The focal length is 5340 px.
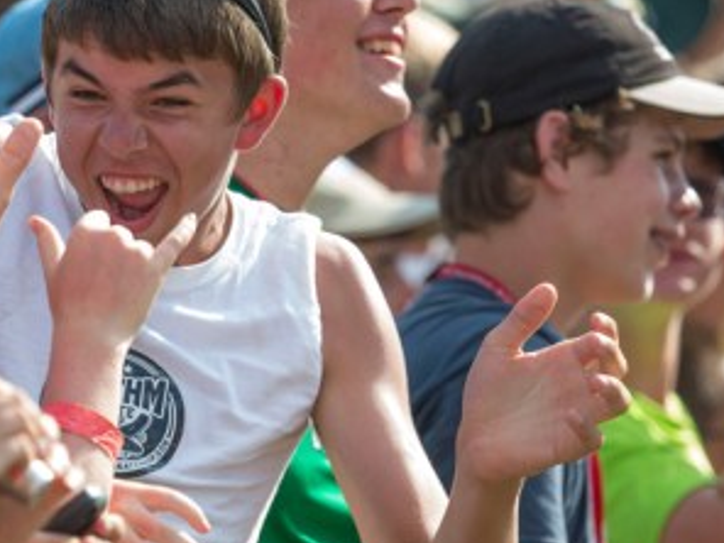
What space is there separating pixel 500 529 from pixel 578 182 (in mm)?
2242

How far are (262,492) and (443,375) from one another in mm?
1514

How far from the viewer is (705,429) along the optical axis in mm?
13018

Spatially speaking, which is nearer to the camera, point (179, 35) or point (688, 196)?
point (179, 35)

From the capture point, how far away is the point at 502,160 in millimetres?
9778

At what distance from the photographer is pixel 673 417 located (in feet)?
36.2

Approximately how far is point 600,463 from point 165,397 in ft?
9.33

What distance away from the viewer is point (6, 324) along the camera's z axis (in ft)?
24.5

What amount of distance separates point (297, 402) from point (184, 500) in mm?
1224

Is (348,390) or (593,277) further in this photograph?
(593,277)

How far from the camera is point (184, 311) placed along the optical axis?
7.53 metres

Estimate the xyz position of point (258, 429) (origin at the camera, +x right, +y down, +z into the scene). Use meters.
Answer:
(-0.15, 0.22, 7.48)

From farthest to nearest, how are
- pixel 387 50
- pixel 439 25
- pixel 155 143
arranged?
pixel 439 25 → pixel 387 50 → pixel 155 143

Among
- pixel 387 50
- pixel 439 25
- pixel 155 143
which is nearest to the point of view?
pixel 155 143

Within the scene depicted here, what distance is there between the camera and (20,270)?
7.54m

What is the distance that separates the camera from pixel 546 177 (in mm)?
9710

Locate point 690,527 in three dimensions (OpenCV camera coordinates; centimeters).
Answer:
(62, 48, 1013)

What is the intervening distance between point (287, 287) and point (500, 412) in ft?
1.17

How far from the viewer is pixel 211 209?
767 cm

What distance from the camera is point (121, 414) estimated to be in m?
7.38

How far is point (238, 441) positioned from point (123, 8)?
64 cm

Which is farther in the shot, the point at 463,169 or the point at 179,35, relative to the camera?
the point at 463,169

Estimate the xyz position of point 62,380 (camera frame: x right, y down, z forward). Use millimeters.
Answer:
(-337, 123, 6000)
